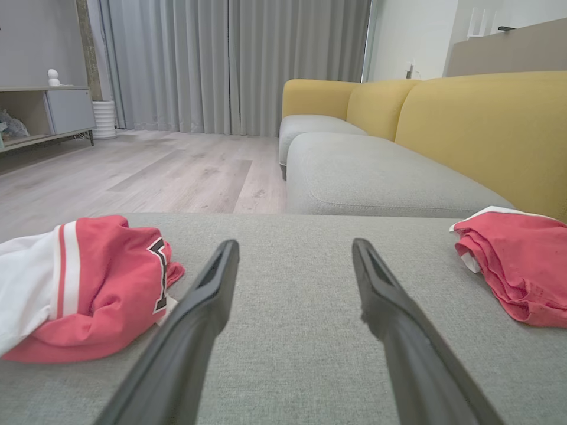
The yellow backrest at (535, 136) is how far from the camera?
~2.3 feet

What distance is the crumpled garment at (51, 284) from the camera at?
~0.7 feet

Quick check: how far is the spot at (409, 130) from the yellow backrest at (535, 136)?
~2.6 feet

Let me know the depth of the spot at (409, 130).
~4.9 feet

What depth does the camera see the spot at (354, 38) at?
~11.0 feet

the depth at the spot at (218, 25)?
~10.8 feet

